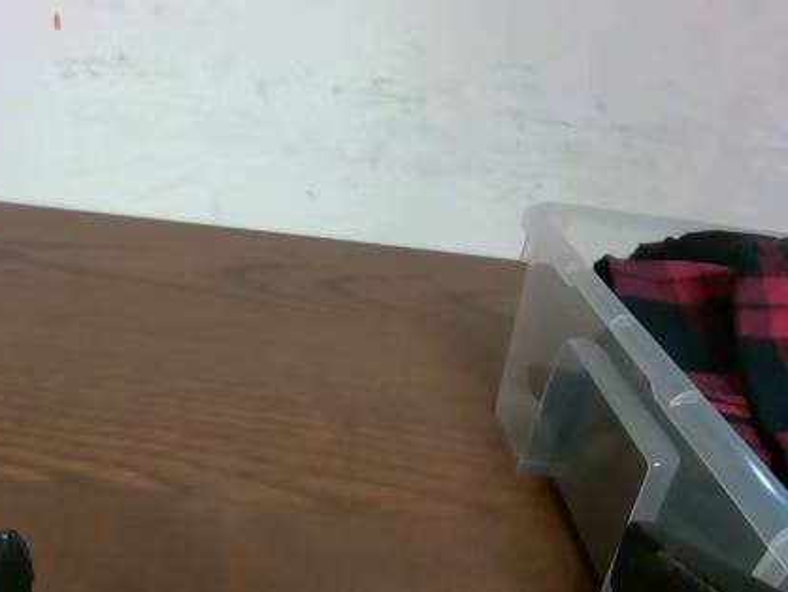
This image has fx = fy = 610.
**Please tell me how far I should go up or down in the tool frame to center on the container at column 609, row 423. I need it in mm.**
down: 80 millimeters

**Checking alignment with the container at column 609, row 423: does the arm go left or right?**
right

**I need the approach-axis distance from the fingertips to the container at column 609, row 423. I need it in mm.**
158 millimeters

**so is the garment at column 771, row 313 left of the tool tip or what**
no

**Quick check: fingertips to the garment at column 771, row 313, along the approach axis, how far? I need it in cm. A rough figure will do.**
17 centimeters

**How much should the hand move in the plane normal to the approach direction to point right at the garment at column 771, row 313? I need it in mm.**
right: 198 millimeters and down: 31 millimeters

